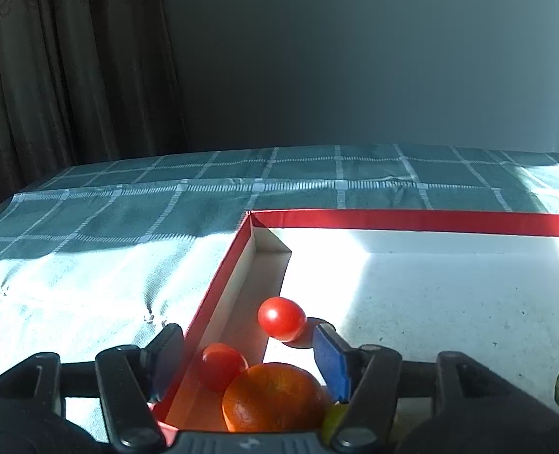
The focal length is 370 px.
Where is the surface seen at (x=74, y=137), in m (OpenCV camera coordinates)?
(-0.534, -0.242, 0.849)

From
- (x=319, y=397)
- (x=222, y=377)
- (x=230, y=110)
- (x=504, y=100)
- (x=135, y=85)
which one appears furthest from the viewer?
(x=230, y=110)

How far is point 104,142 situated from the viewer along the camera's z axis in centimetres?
88.9

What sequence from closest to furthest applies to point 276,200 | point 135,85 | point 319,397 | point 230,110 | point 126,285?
point 319,397 < point 126,285 < point 276,200 < point 135,85 < point 230,110

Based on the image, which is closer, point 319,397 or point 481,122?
point 319,397

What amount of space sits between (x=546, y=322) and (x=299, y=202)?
254mm

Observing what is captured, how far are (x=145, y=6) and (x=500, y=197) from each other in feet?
3.868

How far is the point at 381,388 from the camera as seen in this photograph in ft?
0.261

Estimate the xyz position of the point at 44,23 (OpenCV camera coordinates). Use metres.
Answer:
(-0.565, -0.516, 0.675)

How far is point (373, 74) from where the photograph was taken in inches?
38.01

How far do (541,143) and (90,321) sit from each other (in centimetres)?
112.3

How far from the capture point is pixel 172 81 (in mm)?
1155

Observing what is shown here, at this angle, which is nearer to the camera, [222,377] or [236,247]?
[222,377]

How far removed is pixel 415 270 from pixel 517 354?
0.100 metres

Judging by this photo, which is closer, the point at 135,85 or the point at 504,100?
the point at 504,100

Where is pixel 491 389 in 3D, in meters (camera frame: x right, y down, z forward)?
(0.054, 0.039, 0.075)

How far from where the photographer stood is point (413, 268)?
258 mm

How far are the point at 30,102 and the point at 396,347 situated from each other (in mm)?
849

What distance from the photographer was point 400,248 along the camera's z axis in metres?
0.275

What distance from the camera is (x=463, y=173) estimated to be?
425 mm

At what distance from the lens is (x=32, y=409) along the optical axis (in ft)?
0.186

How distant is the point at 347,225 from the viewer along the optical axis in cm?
28.1

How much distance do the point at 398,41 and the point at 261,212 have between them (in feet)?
2.820
